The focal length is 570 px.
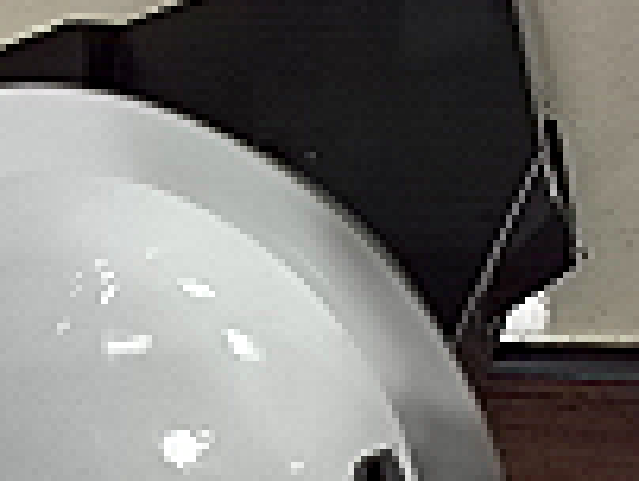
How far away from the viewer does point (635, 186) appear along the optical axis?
0.60 m

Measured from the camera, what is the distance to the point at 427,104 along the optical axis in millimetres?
361

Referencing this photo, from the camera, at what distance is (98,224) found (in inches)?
5.44

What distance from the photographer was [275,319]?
0.448 feet

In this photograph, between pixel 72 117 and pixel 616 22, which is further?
pixel 616 22

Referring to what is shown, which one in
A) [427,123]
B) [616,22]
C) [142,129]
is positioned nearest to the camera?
[142,129]

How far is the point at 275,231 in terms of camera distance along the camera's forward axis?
5.03 inches

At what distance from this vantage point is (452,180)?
1.224ft

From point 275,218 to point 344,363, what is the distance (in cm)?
3.8

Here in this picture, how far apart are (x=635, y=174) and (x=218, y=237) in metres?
0.59

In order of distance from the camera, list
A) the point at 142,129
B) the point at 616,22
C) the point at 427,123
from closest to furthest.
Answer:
the point at 142,129, the point at 427,123, the point at 616,22

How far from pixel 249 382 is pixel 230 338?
12mm

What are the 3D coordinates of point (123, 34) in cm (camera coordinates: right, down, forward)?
(-17.3, -18.2, 50.5)

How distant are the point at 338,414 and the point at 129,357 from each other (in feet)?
0.18

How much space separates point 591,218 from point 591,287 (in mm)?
81

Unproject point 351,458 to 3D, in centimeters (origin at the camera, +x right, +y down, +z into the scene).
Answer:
(0.8, 5.5, 14.4)

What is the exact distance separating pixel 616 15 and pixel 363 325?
1.966ft

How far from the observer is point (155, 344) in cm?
14.8

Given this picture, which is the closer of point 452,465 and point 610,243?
point 452,465

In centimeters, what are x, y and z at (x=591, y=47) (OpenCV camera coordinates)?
(28.7, -20.4, 59.1)

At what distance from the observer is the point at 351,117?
0.39 m

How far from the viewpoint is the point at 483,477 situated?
0.13 meters
